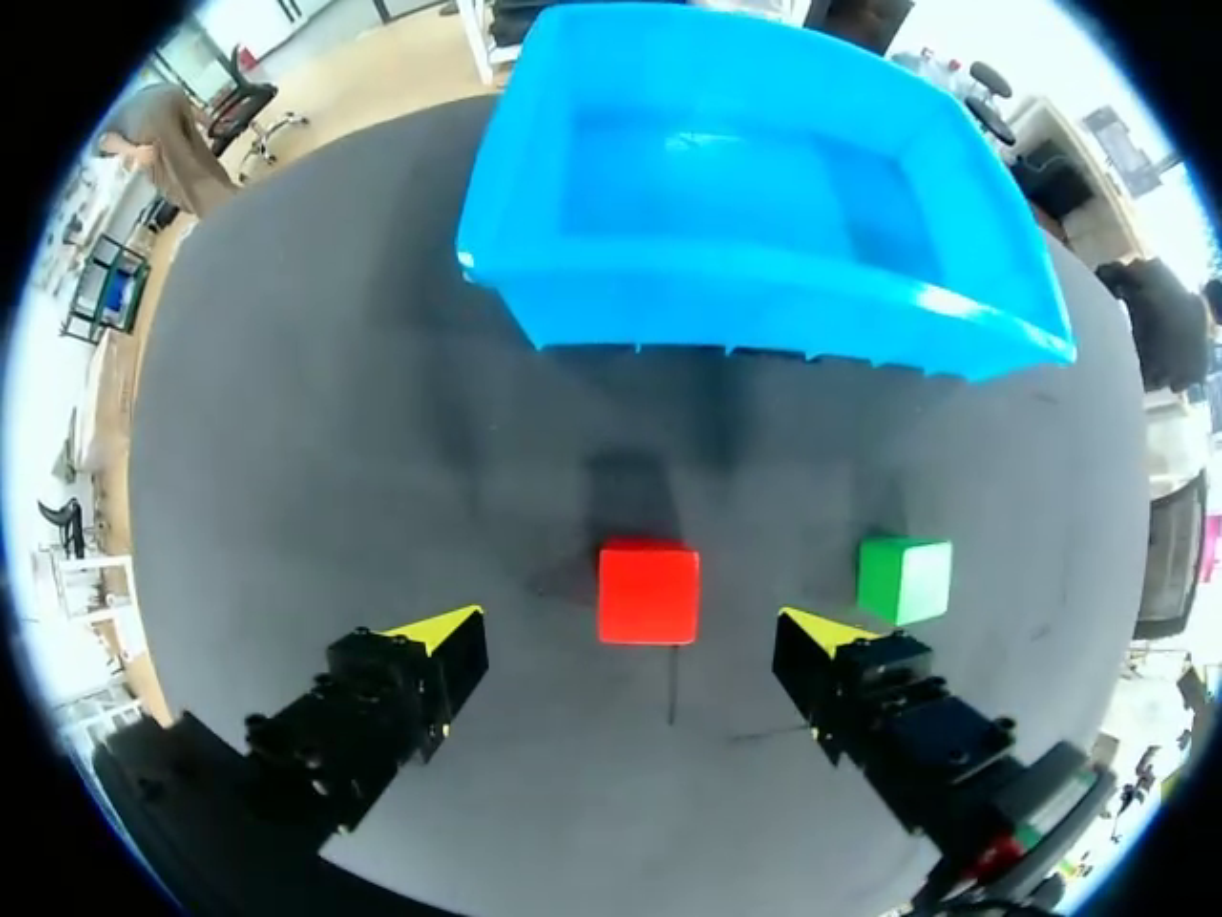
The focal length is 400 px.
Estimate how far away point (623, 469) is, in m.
0.143
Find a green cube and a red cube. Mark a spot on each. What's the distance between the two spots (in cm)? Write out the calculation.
Green cube: at (905, 579), depth ≈ 11.5 cm
Red cube: at (648, 589), depth ≈ 11.3 cm
Gap in the image plane ≈ 9.4 cm
Depth gap = 11.5 - 11.3 = 0.2 cm
Total distance = √(gap in the image plane² + depth gap²) = √(9.4² + 0.2²) = 9.4 cm
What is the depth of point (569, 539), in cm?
14.2
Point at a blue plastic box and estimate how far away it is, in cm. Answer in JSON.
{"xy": [747, 209], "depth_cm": 14.8}
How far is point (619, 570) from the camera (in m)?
0.114
